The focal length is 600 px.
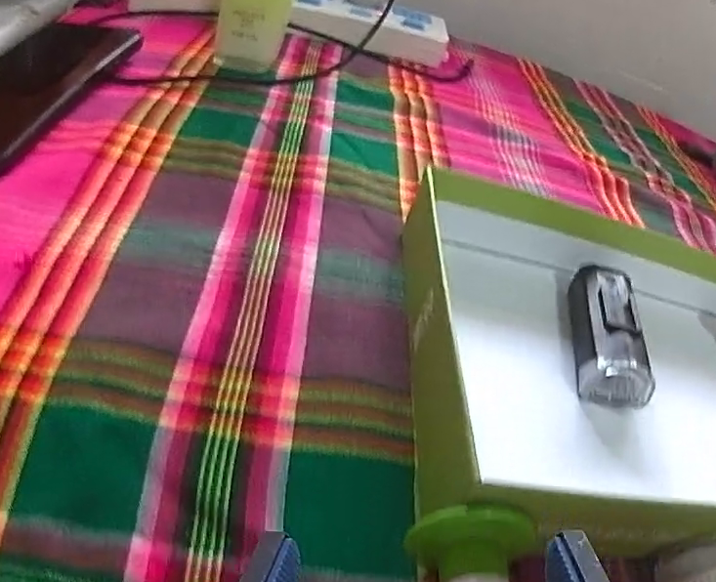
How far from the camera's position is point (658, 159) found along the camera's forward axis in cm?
46.1

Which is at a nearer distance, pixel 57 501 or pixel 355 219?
pixel 57 501

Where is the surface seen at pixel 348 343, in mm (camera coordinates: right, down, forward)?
(-3, 18, 204)

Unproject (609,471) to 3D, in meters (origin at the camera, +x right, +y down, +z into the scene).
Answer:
(0.086, 0.060, 0.187)

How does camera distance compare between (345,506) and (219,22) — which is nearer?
(345,506)

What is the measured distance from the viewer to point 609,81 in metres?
0.646

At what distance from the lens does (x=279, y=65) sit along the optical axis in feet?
1.258

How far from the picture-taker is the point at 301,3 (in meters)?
0.427

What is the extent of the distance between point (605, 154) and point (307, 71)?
0.225m

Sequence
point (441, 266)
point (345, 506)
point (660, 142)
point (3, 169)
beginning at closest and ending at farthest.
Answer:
point (345, 506) < point (441, 266) < point (3, 169) < point (660, 142)

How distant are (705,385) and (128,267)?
0.813 feet

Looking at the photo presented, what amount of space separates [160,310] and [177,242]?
3.7 cm

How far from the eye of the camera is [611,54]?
24.58 inches

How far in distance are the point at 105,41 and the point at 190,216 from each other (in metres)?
0.171

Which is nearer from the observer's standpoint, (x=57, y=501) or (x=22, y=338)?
(x=57, y=501)

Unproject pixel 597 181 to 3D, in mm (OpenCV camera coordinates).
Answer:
(152, -75, 365)

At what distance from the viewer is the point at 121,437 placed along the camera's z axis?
0.515 ft

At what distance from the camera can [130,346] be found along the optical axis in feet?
0.595

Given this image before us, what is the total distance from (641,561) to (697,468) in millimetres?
59

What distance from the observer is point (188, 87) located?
12.85 inches

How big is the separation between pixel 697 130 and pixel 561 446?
0.659m

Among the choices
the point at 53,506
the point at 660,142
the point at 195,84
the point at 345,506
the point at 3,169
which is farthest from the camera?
the point at 660,142

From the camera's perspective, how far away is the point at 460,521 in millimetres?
131
